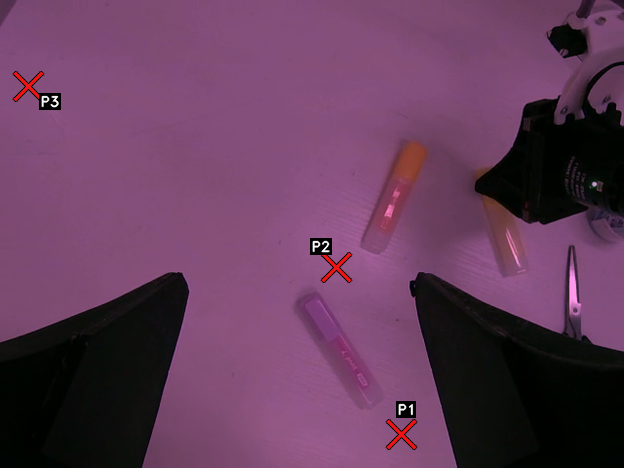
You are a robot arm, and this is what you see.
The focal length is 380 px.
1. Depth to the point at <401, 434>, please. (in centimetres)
about 35.5 centimeters
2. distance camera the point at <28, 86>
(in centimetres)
about 35.3 centimeters
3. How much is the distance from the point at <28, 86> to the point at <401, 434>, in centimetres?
about 47.8 centimeters
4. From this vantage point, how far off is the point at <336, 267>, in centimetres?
about 37.1 centimeters
